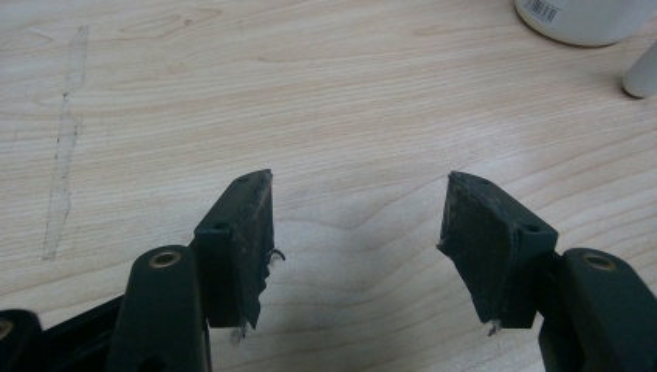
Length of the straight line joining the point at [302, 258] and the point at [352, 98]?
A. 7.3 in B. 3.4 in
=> B
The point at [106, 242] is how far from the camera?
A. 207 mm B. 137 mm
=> B
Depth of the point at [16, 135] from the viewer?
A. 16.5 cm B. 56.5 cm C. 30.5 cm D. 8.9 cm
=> A
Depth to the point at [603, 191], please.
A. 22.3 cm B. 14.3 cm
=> B
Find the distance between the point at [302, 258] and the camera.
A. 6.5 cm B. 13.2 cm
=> B
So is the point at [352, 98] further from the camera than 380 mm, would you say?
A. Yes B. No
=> B
